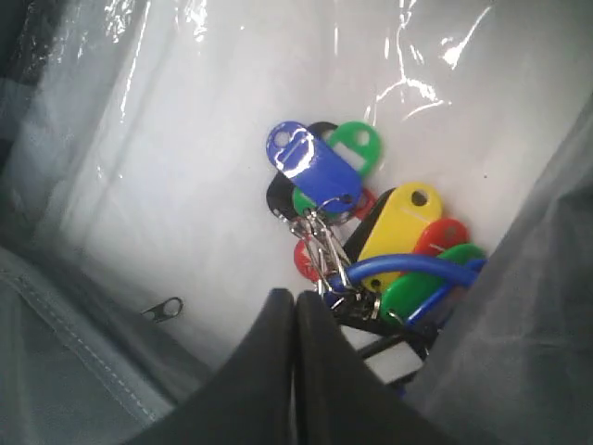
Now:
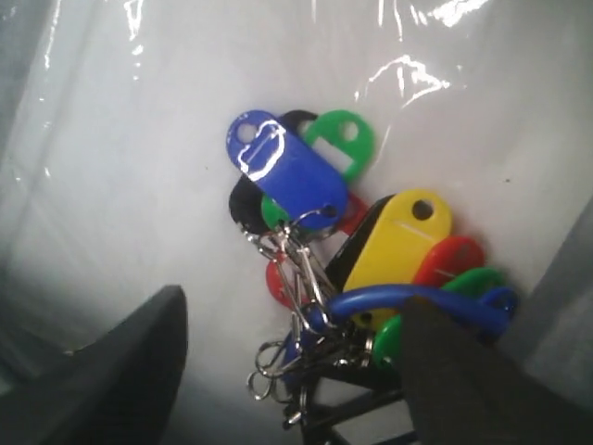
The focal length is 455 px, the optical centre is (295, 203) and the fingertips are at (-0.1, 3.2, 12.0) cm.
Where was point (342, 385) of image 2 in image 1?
[357, 331]
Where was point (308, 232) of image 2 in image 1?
[330, 216]
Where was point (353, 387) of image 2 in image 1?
[366, 333]
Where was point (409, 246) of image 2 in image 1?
[408, 226]
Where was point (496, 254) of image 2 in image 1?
[477, 233]
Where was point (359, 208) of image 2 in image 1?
[369, 198]
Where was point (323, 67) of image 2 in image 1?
[342, 88]
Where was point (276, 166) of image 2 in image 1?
[306, 164]
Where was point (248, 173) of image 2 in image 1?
[283, 170]
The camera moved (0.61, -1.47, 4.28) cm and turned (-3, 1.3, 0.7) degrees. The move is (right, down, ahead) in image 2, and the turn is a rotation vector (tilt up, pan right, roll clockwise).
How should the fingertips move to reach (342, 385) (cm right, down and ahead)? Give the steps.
In image 1: (357, 331)
Lens distortion: small
With the camera's turn undone = (357, 331) rotated by (3, -1.3, -0.7) degrees = (347, 305)
Shift in y = 305 - 385 = -80 px
Pixels from centre = 305 - 203 = 102 px
Depth = (focal length * move down - pixels from centre * move ahead) / shift = (455 * (-1.47) - 102 * 4.28) / (-80) = (-668.85 - 436.56) / (-80) = -1105.41 / (-80) = 13.8 cm
Right of the camera = (x - centre x) * depth / focal length = (342 - 295) * 13.8 / 455 = 1.4 cm
Down from the camera = (y - centre y) * depth / focal length = (385 - 203) * 13.8 / 455 = 5.5 cm
Offset = (right, down, depth) - fingertips = (1.4, 5.5, 13.8) - (-0.1, 3.2, 12.0) = (1.5, 2.3, 1.8) cm
Is that point where the fingertips would close? no
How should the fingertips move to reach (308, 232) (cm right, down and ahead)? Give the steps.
In image 1: (330, 216)
Lens distortion: small
With the camera's turn undone = (330, 216) rotated by (3, -1.3, -0.7) degrees = (320, 192)
Shift in y = 192 - 232 = -40 px
Pixels from centre = 192 - 203 = -11 px
Depth = (focal length * move down - pixels from centre * move ahead) / shift = (455 * (-1.47) - (-11) * 4.28) / (-40) = (-668.85 - (-47.08)) / (-40) = -621.77 / (-40) = 15.5 cm
Right of the camera = (x - centre x) * depth / focal length = (308 - 295) * 15.5 / 455 = 0.4 cm
Down from the camera = (y - centre y) * depth / focal length = (232 - 203) * 15.5 / 455 = 1.0 cm
Offset = (right, down, depth) - fingertips = (0.4, 1.0, 15.5) - (-0.1, 3.2, 12.0) = (0.5, -2.2, 3.5) cm
Is that point where the fingertips would close? no
